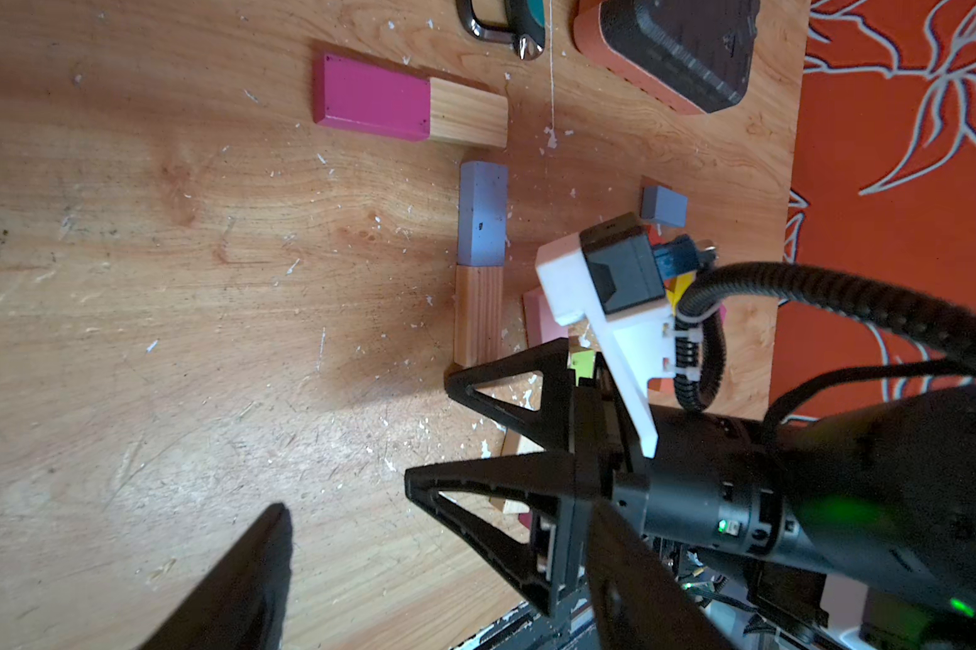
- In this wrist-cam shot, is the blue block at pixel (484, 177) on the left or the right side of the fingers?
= right
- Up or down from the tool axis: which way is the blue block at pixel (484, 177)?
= up
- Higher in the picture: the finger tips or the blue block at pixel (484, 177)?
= the blue block at pixel (484, 177)
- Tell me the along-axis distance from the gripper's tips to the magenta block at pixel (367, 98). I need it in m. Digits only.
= 0.162
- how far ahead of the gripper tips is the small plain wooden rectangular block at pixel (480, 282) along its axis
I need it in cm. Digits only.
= 17.5
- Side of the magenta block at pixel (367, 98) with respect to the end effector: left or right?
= left
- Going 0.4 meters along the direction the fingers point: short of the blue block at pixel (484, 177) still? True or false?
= false
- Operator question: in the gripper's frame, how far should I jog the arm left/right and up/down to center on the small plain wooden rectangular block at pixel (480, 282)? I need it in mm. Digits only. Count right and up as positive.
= (26, -30)
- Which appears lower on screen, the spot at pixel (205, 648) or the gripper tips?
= the spot at pixel (205, 648)
